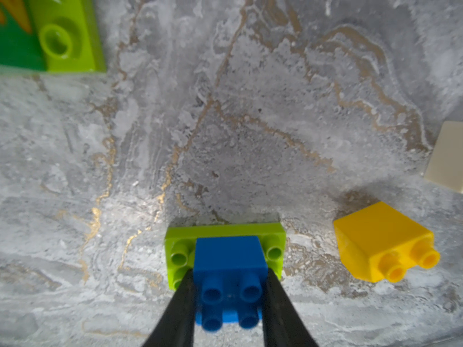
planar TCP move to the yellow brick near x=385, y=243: 73 mm right / 17 mm up
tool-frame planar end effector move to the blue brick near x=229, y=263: 2 mm left / 18 mm up
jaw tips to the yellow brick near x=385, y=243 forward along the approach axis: 7 mm
